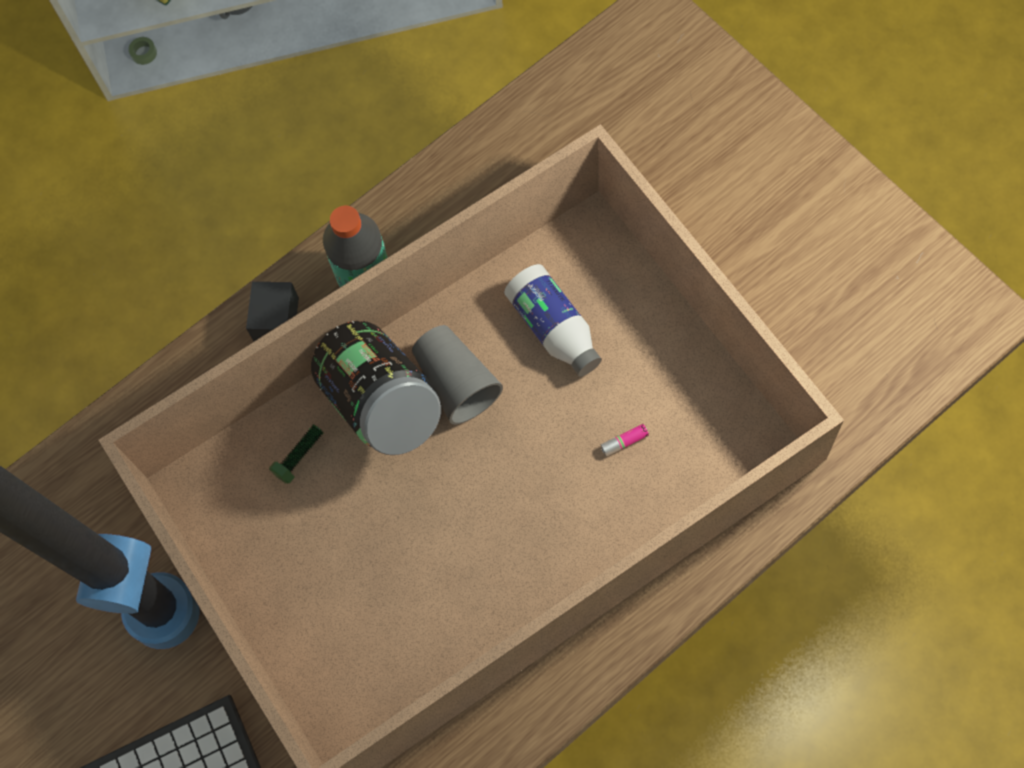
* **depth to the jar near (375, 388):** 5 ft
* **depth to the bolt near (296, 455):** 5 ft
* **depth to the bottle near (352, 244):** 5 ft
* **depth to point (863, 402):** 5 ft
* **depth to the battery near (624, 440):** 5 ft
